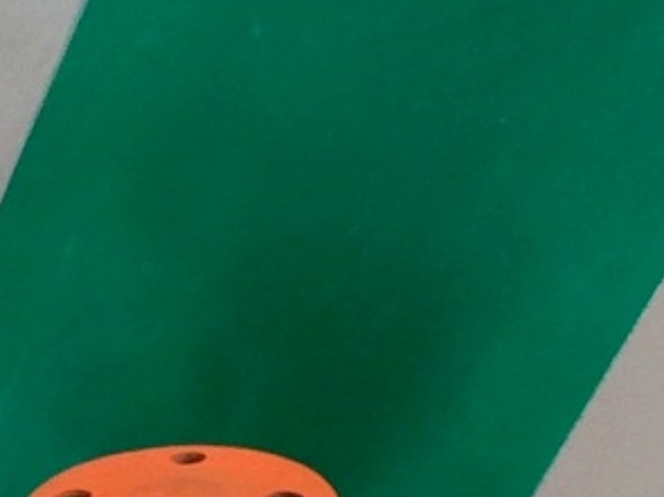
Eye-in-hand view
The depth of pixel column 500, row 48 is 20 cm.
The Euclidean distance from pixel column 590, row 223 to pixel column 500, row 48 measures 5 cm.
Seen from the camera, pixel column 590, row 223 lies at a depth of 21 cm.
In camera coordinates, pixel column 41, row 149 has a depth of 18 cm.
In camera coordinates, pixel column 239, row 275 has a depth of 20 cm.
